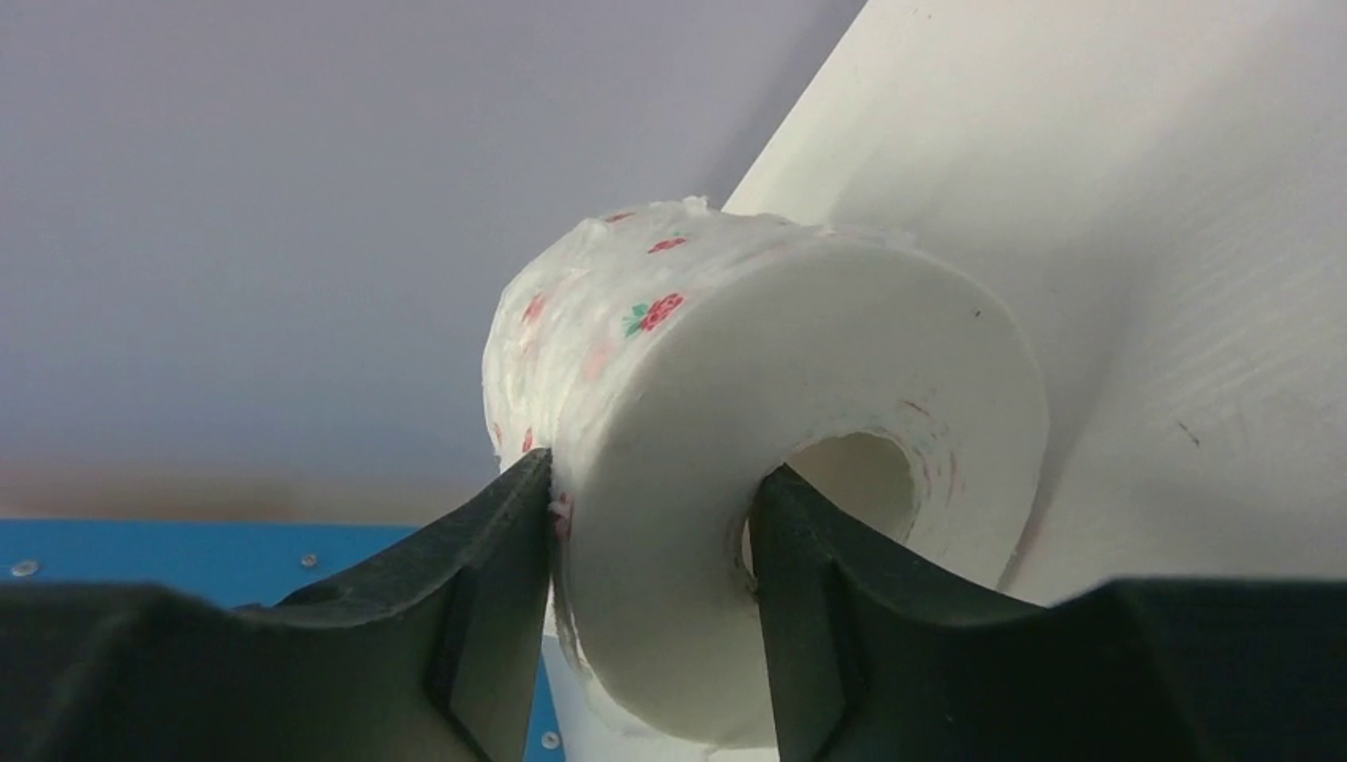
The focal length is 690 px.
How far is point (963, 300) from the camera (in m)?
0.125
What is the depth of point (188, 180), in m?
0.252
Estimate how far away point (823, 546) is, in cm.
9.2
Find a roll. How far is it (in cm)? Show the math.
Pixel: (721, 345)
Edges: (556, 570), (964, 276)
Span in the image = sqrt((964 - 556)**2 + (570 - 276)**2) = 503 px
Actual span ~ 9.0 cm
Distance from the camera = focal length * actual span / span in the image = 690 * 9.0 / 503 = 12.3 cm
